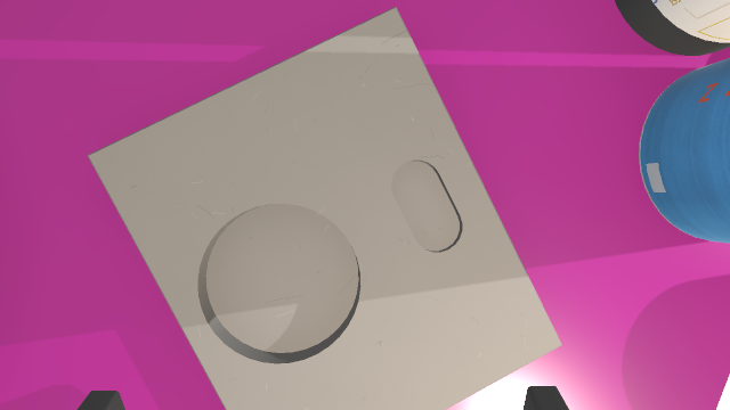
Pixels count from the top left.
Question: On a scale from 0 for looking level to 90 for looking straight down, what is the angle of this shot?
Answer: 85°

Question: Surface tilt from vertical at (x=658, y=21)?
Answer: 1°

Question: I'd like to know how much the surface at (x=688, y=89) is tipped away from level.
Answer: 90°

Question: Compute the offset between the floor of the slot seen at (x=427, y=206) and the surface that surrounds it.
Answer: 0.3cm

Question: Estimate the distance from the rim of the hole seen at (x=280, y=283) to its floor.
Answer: 1.0cm

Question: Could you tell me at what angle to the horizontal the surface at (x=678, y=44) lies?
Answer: 90°

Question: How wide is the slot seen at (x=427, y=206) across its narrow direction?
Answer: 1.7cm

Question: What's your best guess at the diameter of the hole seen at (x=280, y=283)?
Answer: 5.3cm

